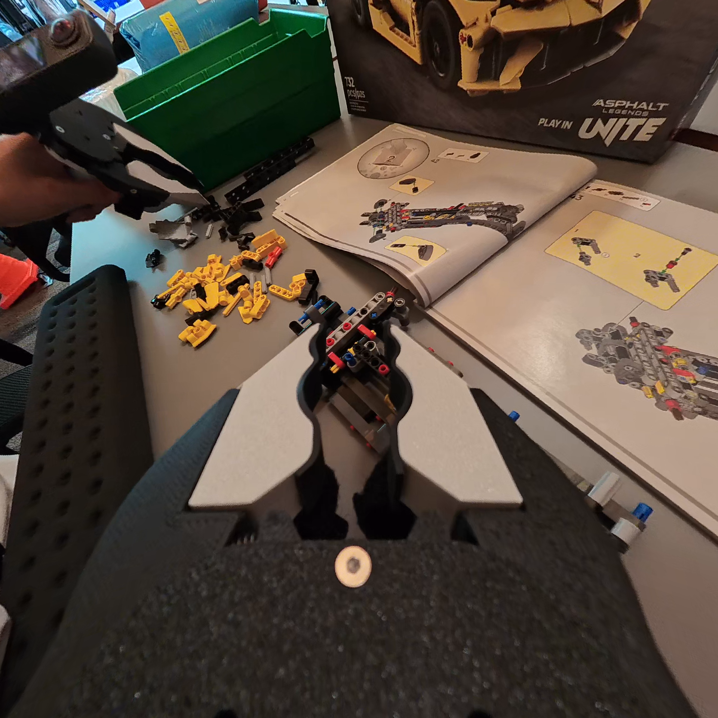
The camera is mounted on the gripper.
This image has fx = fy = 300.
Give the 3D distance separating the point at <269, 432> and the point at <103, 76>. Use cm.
approximately 34.5 cm

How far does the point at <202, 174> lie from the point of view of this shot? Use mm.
approximately 412 mm

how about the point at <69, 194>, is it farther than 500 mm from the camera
no

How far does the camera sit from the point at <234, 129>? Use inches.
approximately 15.5 in

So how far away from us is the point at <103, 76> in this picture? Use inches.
approximately 9.5 in

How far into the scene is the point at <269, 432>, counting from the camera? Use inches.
approximately 3.1 in

